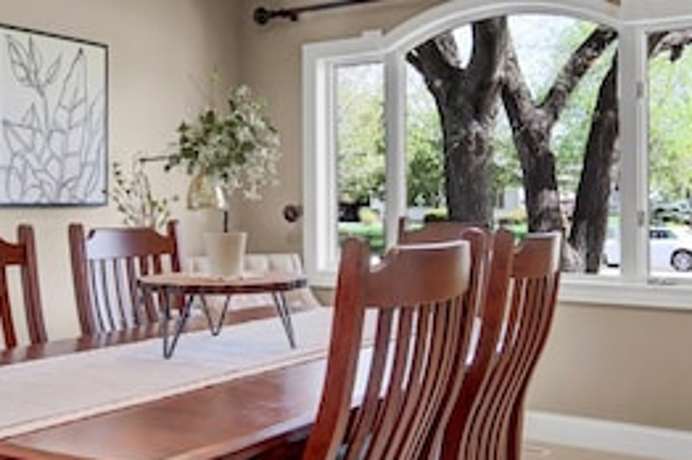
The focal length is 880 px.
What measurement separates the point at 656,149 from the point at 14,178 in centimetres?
282

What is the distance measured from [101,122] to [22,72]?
1.58ft

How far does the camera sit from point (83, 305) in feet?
8.56

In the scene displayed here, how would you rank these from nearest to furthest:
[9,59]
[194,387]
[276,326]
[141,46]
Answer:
1. [194,387]
2. [276,326]
3. [9,59]
4. [141,46]

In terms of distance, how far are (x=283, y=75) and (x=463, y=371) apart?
11.3 feet

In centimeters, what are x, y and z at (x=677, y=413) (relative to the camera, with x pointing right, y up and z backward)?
(143, -79, -383)

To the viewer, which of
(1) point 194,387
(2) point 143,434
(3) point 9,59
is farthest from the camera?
(3) point 9,59

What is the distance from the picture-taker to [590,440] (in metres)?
4.02

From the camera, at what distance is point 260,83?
197 inches

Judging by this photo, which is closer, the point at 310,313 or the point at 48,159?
the point at 310,313

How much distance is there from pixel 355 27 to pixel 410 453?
11.1ft

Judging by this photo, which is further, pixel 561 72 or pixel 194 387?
pixel 561 72

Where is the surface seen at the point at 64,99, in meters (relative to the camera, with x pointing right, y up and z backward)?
(-1.28, 0.59, -3.95)

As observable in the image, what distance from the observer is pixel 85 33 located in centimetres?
408

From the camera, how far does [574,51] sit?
415cm

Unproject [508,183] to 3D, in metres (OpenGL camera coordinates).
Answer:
(0.80, 0.23, -4.36)

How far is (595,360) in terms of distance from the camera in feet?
13.2

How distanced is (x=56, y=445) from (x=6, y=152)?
8.63 feet

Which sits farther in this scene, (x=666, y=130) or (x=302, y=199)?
(x=302, y=199)

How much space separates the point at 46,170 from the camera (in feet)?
12.7

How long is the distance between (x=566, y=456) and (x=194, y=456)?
2.94 m

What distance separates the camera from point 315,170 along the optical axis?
484 centimetres

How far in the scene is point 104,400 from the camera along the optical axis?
165 centimetres
